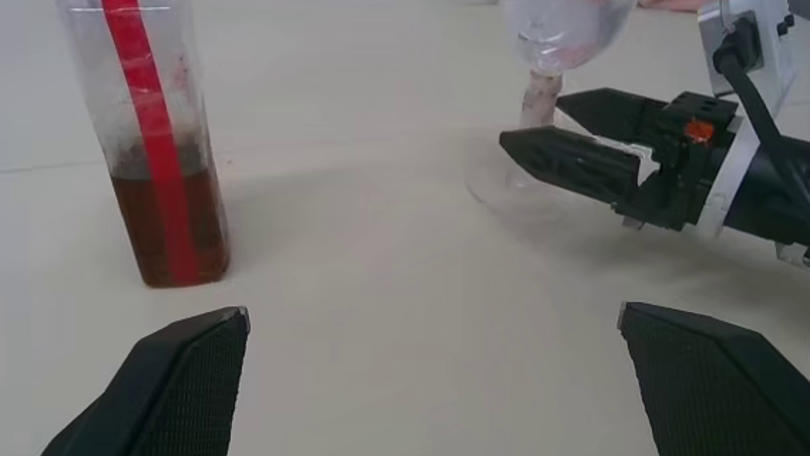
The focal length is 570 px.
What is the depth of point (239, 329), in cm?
9.9
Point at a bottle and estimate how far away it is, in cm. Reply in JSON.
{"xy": [125, 0], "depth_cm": 18.9}
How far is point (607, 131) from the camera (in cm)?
30.8
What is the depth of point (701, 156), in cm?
24.7
